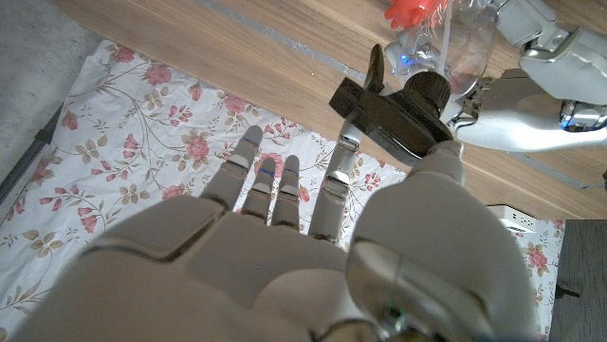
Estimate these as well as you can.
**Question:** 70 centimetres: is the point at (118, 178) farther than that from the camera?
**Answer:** No.

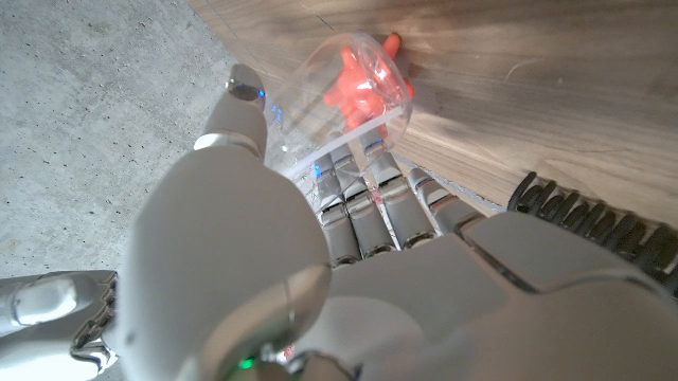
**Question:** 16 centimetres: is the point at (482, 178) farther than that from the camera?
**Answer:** Yes.

